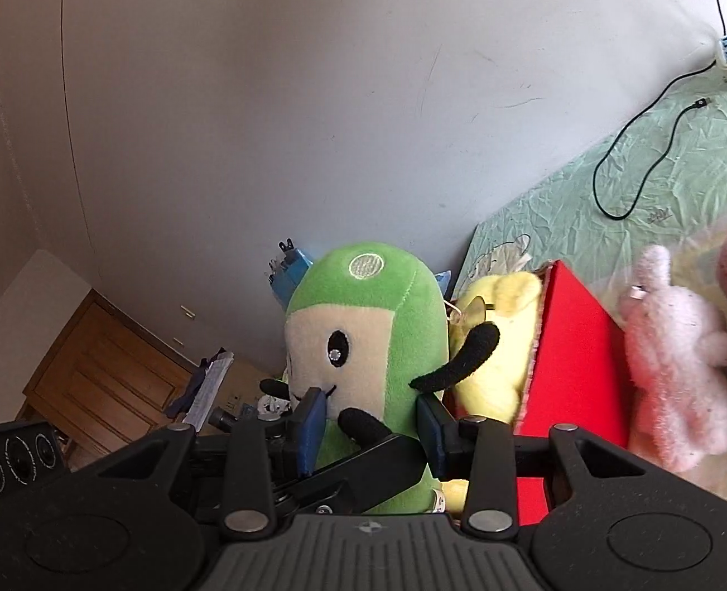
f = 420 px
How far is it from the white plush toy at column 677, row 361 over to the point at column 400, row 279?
19 centimeters.

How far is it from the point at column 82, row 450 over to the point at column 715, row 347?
302 centimeters.

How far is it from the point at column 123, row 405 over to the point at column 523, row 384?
280 centimeters.

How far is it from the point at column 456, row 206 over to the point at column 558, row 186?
23 centimeters.

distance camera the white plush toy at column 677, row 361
20 centimeters.

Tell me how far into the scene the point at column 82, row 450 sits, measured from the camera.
214 centimeters.

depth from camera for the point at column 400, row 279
15 centimeters.

